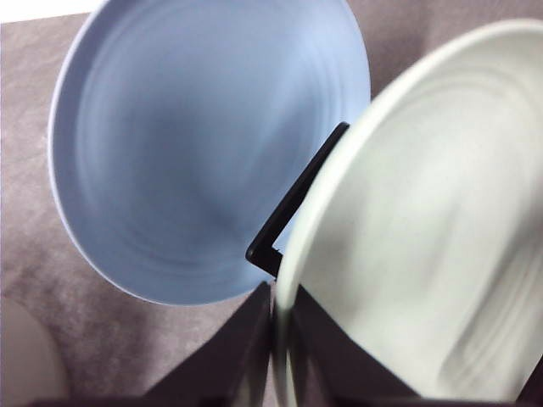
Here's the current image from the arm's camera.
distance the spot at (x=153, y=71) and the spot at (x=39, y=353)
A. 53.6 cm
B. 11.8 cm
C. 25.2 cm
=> C
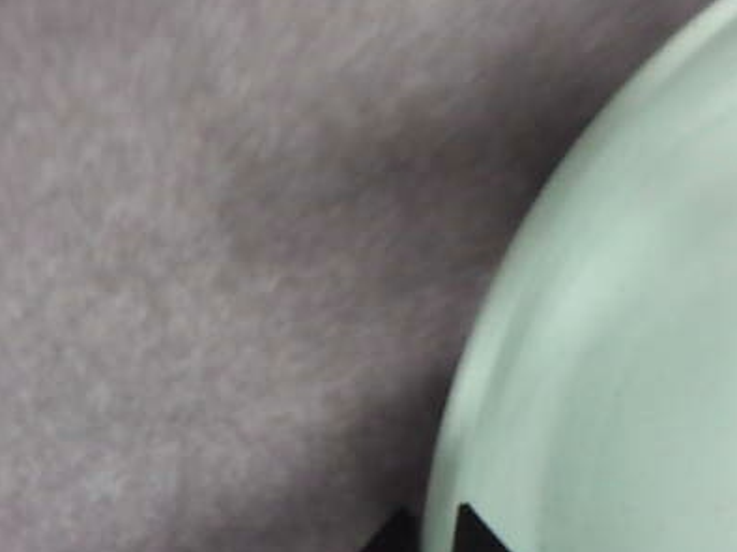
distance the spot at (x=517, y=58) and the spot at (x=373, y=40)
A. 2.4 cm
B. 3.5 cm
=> A
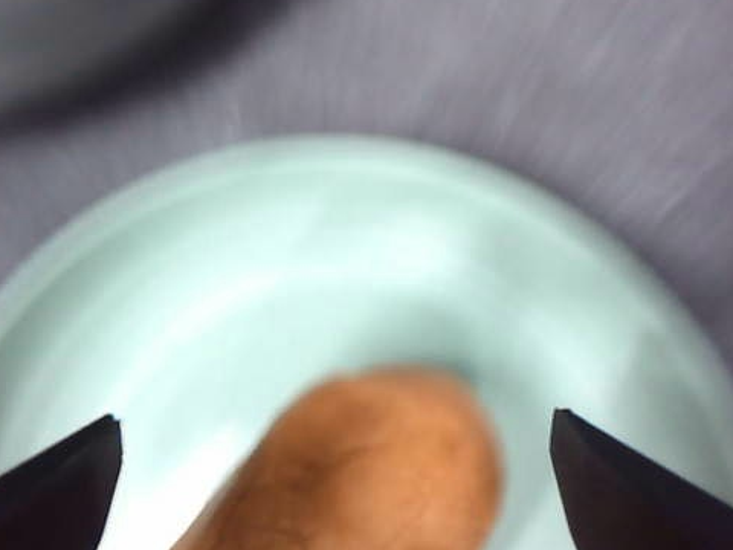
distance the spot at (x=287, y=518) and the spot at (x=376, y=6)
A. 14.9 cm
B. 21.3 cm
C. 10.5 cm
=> A
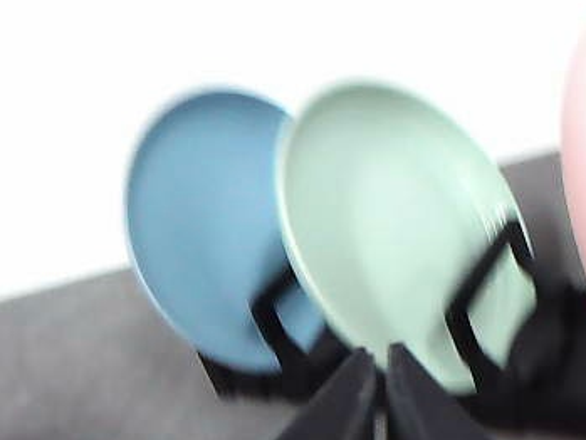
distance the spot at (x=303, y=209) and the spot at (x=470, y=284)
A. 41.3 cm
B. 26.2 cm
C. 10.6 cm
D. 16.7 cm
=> C
